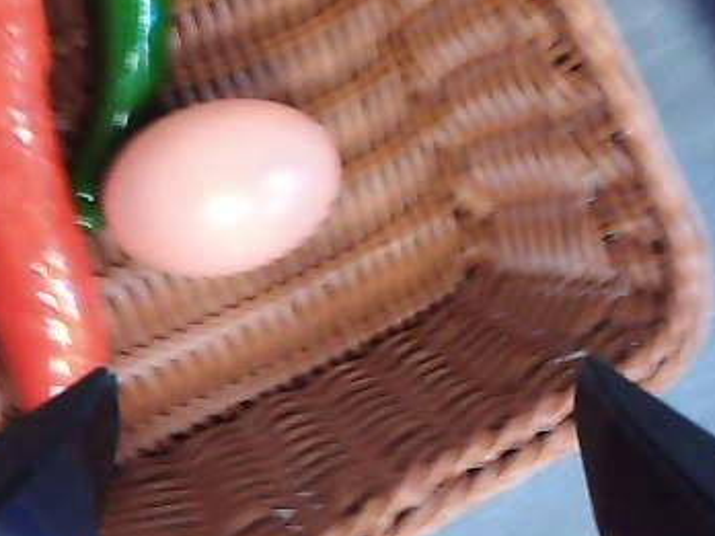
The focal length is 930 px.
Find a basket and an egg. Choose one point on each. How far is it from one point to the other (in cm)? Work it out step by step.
Basket: pixel (323, 401), depth ≈ 25.3 cm
Egg: pixel (227, 183), depth ≈ 22.3 cm
Difference across the image ≈ 6.4 cm
Depth difference = 25.3 − 22.3 = 3.0 cm
Distance = √(difference across the image² + depth difference²) = √(6.4² + 3.0²) = 7.1 cm
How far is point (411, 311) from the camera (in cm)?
27.7
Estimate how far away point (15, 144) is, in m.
0.217
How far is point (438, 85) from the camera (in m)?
0.276
